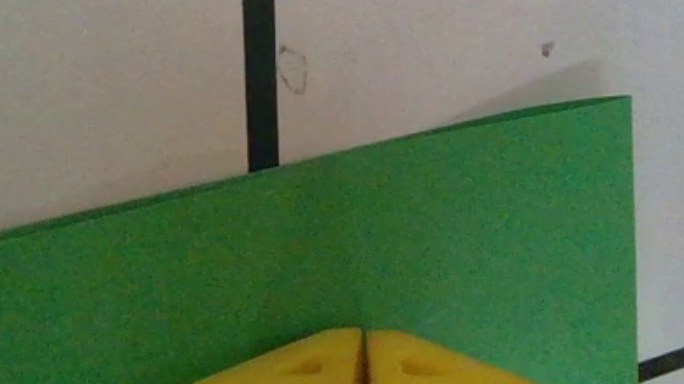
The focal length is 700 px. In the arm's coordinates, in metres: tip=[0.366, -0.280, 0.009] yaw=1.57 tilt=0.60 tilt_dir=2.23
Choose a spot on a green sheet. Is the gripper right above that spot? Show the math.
Green sheet: at (479, 237)
Where the gripper would land: (358, 360)
Gap right in the picture ≈ 0.017 m
Gap up in the picture ≈ 0.016 m
Picture right, in the arm's axes = (cos(yaw), sin(yaw)) = (cos(1.57), sin(1.57)) = (0.001, 1.000)
Picture up, in the arm's axes = (-sin(yaw), cos(yaw)) = (-1.000, 0.001)
Move = gap right * picture right + gap up * picture up = 0.017 * (0.001, 1.000) + 0.016 * (-1.000, 0.001) = (-0.016, 0.017) m
New position = tip + move = (0.366, -0.280) + (-0.016, 0.017) = (0.350, -0.263) m
Length of the move = sqrt((-0.016)^2 + 0.017^2) = 0.023 m
Lined up (within 0.02 m)? 0.023 >= 0.02, so no
